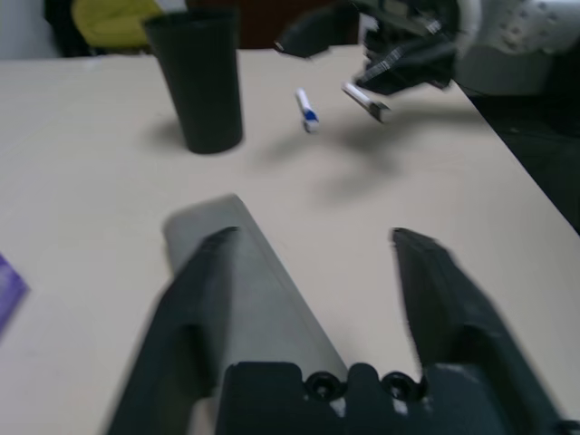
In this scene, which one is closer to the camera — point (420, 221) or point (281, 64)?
point (420, 221)

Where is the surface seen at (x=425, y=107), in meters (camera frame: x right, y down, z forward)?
(0.150, -0.124, 0.399)

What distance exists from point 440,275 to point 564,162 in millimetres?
1998

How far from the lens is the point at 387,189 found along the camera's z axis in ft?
0.939

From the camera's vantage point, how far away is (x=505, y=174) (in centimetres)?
29.0

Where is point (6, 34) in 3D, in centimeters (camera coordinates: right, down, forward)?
(-131.5, -84.5, 163.8)

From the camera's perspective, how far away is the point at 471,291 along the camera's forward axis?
0.276ft

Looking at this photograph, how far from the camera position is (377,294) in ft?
0.680

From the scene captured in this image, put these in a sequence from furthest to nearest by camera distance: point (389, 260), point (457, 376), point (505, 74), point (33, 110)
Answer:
point (505, 74) > point (33, 110) > point (389, 260) > point (457, 376)

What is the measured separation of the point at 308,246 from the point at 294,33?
0.143 metres

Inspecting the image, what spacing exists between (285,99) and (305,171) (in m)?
0.172

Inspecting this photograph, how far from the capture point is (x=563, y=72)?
1.807 metres

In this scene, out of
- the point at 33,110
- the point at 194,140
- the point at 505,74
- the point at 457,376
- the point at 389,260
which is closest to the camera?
the point at 457,376

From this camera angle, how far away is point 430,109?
0.396m

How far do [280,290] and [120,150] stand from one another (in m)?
0.275

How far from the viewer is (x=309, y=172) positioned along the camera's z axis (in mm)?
313

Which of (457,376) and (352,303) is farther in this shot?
(352,303)

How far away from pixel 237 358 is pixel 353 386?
108mm

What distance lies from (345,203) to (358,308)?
0.322ft

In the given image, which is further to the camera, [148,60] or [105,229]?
[148,60]

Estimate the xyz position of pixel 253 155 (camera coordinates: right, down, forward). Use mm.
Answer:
(-37, -60, 344)

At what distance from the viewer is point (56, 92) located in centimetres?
52.8

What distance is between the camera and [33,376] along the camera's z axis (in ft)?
0.601
